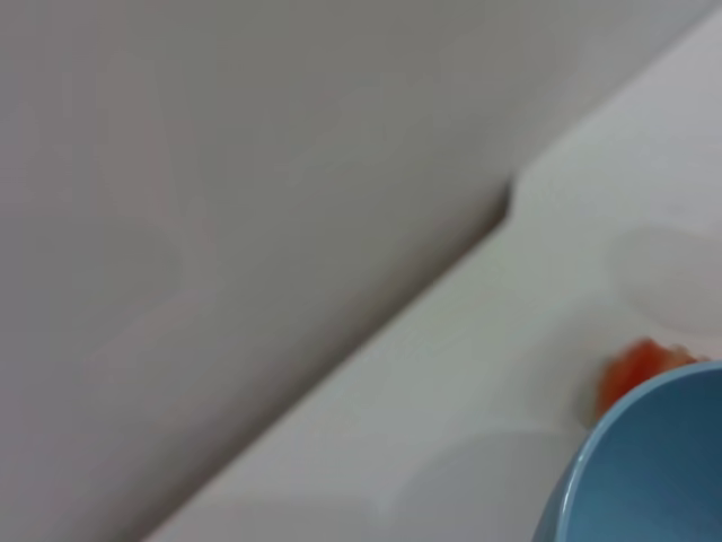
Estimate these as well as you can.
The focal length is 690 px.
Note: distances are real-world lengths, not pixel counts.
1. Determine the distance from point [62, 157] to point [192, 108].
Close to 1.9 in.
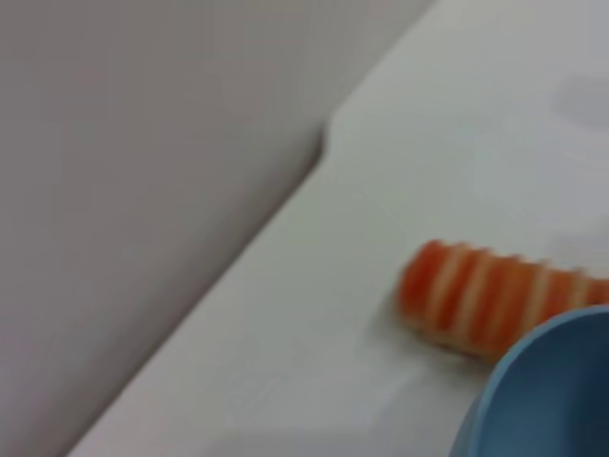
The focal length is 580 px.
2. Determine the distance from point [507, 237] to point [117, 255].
Close to 9.2 in.
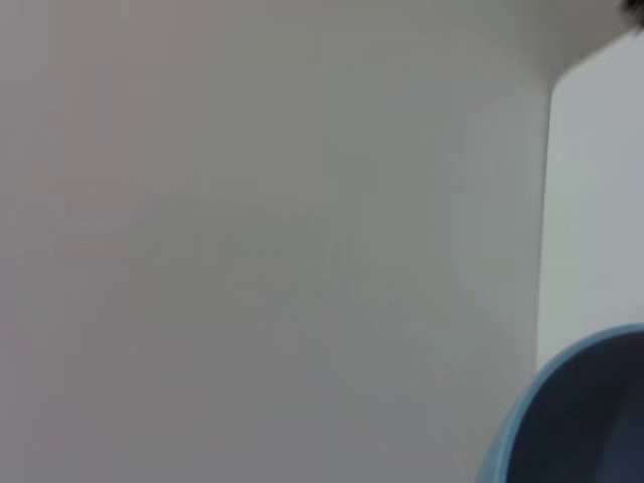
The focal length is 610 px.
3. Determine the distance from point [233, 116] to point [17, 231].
Close to 6.4 in.
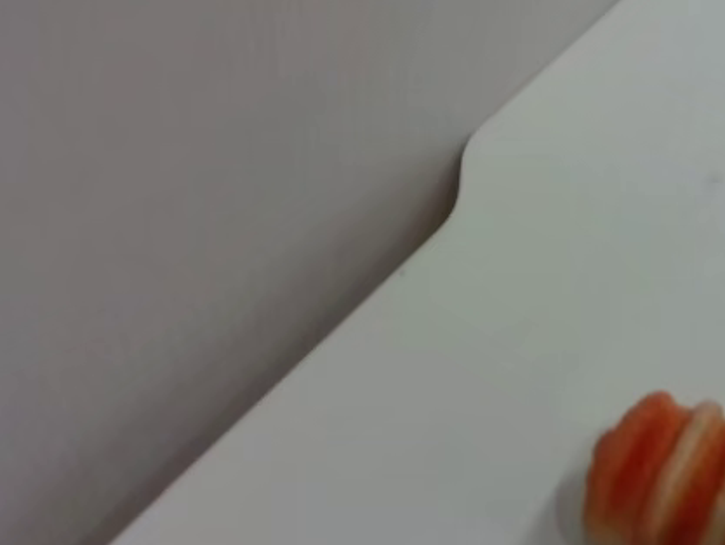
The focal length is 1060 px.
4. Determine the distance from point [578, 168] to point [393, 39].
Close to 4.2 in.
